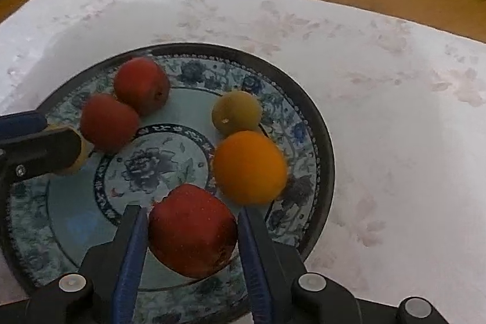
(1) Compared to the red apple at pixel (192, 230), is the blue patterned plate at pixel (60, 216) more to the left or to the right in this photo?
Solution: Left
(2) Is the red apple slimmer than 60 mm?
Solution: Yes
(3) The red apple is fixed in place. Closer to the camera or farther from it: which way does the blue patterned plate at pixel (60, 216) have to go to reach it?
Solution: Closer
